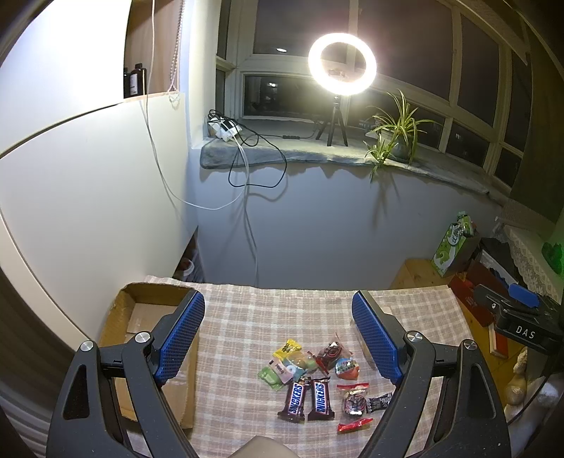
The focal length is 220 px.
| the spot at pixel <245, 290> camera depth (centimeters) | 44.9 |
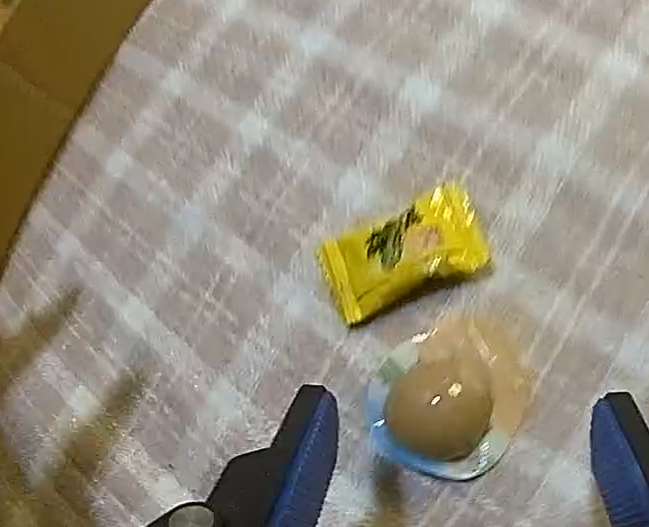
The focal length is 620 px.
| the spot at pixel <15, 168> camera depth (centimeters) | 22.9 |
